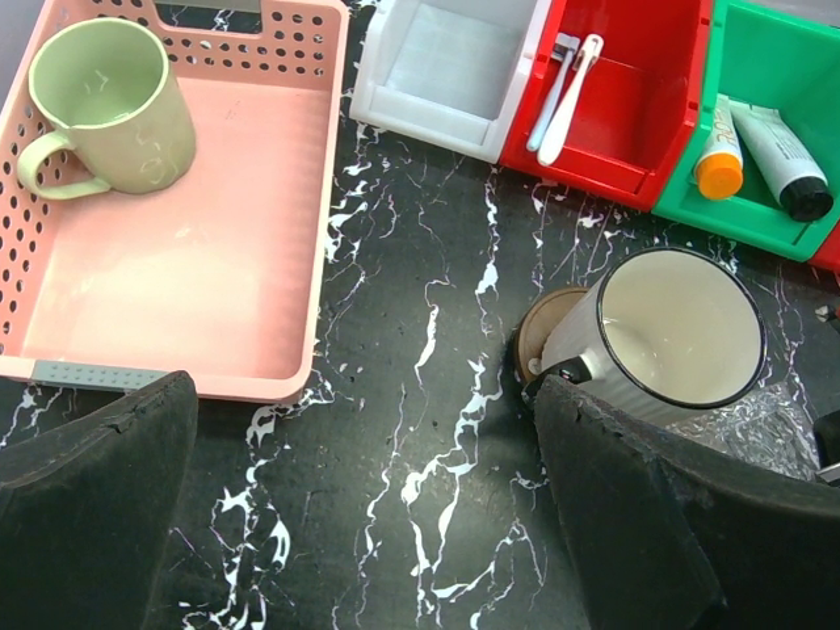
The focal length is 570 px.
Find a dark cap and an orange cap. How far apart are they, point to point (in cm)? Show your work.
Dark cap: pixel (807, 197), depth ≈ 39.1 cm
Orange cap: pixel (718, 171), depth ≈ 38.8 cm
Gap in the image plane ≈ 6.7 cm
Depth gap = 39.1 - 38.8 = 0.3 cm
Straight-line distance = √(gap in the image plane² + depth gap²) = √(6.7² + 0.3²) = 6.7 cm
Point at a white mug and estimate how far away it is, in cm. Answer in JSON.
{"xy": [656, 344], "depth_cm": 33.0}
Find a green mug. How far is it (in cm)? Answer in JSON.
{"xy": [104, 88], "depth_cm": 39.7}
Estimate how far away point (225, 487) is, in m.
0.36
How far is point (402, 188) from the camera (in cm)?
44.8
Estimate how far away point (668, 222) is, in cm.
45.2
